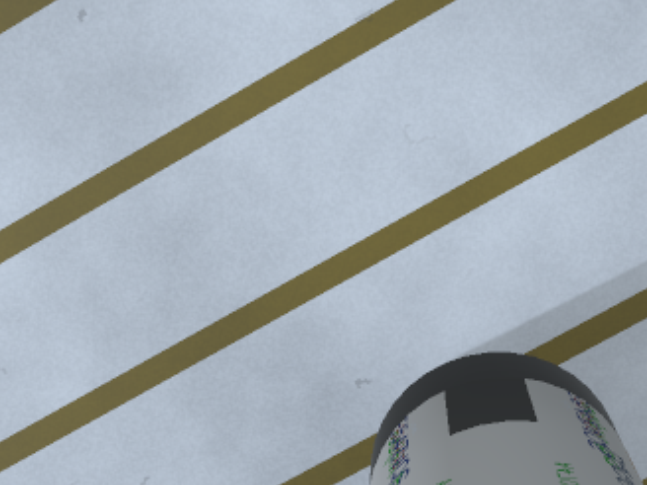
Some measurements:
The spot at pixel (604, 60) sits 21.6 cm from the camera.
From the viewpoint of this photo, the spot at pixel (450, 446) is 19.2 cm away.
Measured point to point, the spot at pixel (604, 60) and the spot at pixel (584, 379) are 6.5 cm apart.
